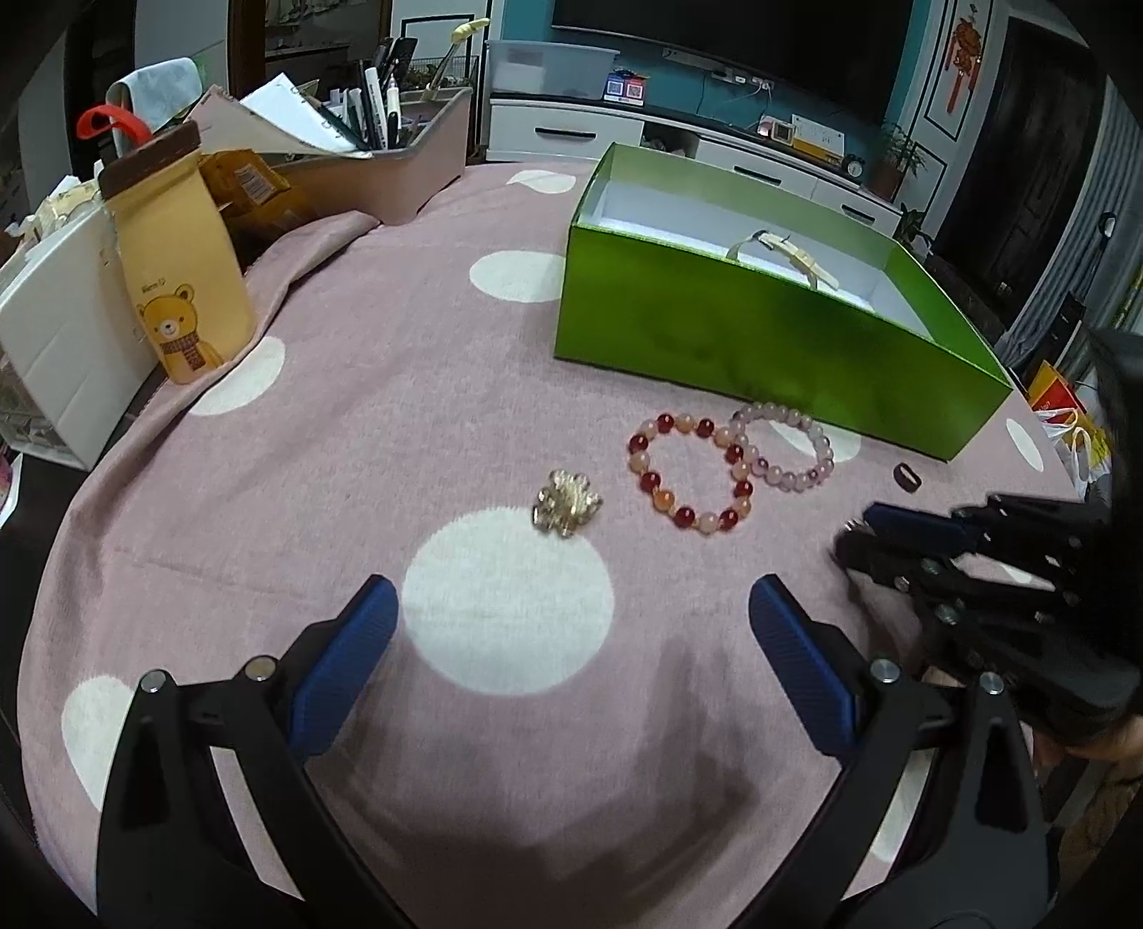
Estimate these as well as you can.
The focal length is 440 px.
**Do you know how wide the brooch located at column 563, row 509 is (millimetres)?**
22 mm

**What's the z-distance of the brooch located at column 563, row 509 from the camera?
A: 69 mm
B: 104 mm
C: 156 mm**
C

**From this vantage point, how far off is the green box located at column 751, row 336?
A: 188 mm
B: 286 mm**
A

